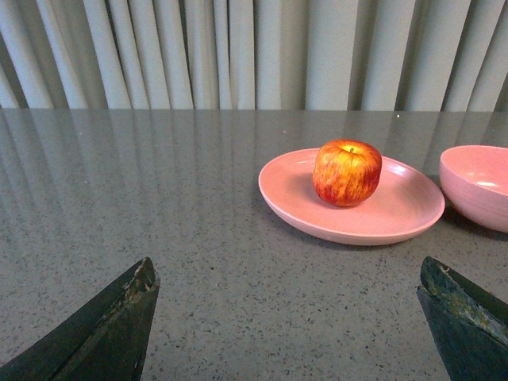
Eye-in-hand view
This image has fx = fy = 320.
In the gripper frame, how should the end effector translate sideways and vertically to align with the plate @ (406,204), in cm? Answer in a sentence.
Aligning the claw with the plate @ (406,204) in the gripper's frame takes 15.9 centimeters right and 11.2 centimeters down.

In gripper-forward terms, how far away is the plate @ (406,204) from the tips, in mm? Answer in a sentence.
The forward offset of the plate @ (406,204) from the gripper's fingertips along the tool axis is 217 millimeters.

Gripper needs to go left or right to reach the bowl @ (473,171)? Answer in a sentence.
Relative to the gripper, the bowl @ (473,171) is on the right.

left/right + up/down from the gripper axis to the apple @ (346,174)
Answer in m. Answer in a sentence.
To line the gripper up with the apple @ (346,174) in its own frame, it should move 0.082 meters right and 0.067 meters down.

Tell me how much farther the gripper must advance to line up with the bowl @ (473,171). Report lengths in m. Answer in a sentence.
For the fingertips to be even with the bowl @ (473,171), the arm must advance 0.261 meters.

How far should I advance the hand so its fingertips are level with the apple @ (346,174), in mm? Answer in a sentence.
The along-axis distance from the fingertips to the apple @ (346,174) works out to 200 millimeters.

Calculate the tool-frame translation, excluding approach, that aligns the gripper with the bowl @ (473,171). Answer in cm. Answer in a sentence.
The sideways and vertical offset from the gripper's axis to the bowl @ (473,171) is 25.4 centimeters right and 9.3 centimeters down.

